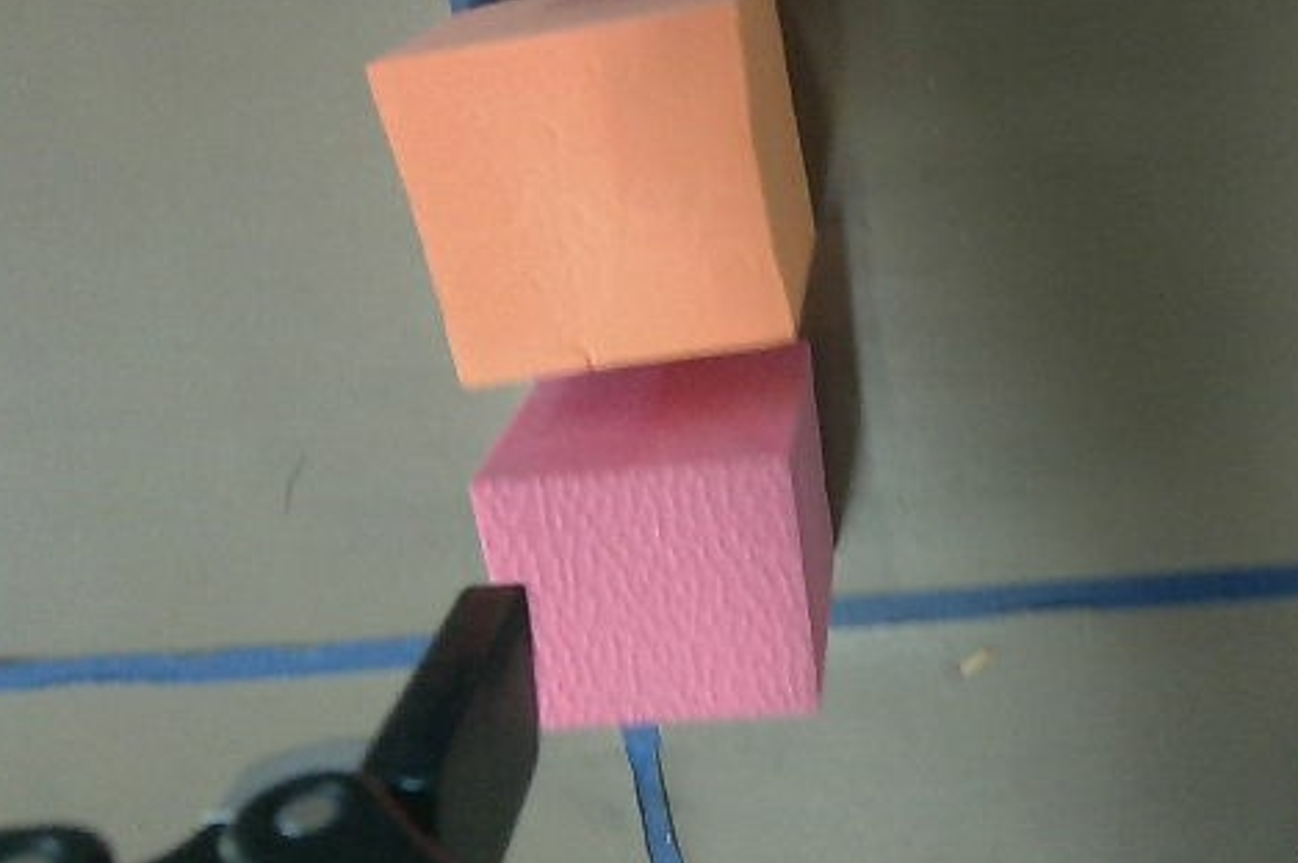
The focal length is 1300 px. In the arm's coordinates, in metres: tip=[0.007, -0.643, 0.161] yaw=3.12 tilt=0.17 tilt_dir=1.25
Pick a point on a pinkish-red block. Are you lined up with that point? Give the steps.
Pinkish-red block: at (654, 502)
Spot straight below the gripper: (921, 257)
Offset right in the picture: about -0.048 m
Offset up in the picture: about -0.027 m
Picture right, in the arm's axes = (cos(yaw), sin(yaw)) = (cos(3.12), sin(3.12)) = (-1.000, 0.022)
Picture up, in the arm's axes = (-sin(yaw), cos(yaw)) = (-0.022, -1.000)
Move = offset right * picture right + offset up * picture up = -0.048 * (-1.000, 0.022) + (-0.027) * (-0.022, -1.000) = (0.049, 0.026) m
New position = tip + move = (0.007, -0.643) + (0.049, 0.026) = (0.056, -0.617) m
Distance to move = sqrt(0.049^2 + 0.026^2) = 0.055 m
Lined up (within 0.02 m)? 0.055 >= 0.02, so no
